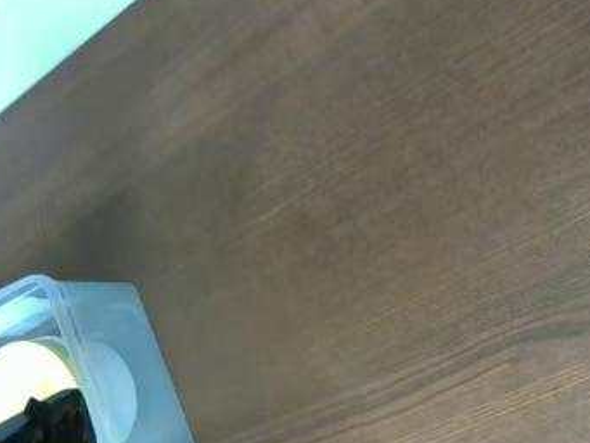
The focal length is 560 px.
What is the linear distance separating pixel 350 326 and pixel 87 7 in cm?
36.3

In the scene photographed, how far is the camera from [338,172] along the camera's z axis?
0.429m

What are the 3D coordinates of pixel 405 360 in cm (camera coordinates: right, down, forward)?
(8.0, 10.0, 39.8)

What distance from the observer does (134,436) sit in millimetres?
433

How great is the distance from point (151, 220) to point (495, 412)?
0.322 m

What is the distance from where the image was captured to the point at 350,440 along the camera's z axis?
1.361 feet

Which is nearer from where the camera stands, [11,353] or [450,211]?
[450,211]

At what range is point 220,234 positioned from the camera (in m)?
0.475

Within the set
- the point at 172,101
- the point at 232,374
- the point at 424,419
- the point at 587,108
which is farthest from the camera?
the point at 172,101

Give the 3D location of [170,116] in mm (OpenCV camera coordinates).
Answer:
(-107, -91, 504)

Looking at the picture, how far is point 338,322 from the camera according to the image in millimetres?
423

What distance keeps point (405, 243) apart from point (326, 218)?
0.216 feet

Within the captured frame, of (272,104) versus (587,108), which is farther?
(272,104)

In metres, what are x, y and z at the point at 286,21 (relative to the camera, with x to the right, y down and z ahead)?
(-0.006, -0.162, 0.455)

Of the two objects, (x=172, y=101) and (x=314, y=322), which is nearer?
(x=314, y=322)

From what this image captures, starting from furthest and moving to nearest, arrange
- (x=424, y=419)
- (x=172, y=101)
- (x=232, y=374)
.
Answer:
(x=172, y=101) > (x=232, y=374) > (x=424, y=419)

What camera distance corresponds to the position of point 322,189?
434 mm

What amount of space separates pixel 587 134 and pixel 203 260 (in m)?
0.311

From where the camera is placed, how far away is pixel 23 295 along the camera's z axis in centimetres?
44.8

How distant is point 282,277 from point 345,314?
0.059 metres

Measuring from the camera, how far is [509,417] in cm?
36.4

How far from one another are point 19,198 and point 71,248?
0.086 meters

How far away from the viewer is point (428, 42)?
400mm
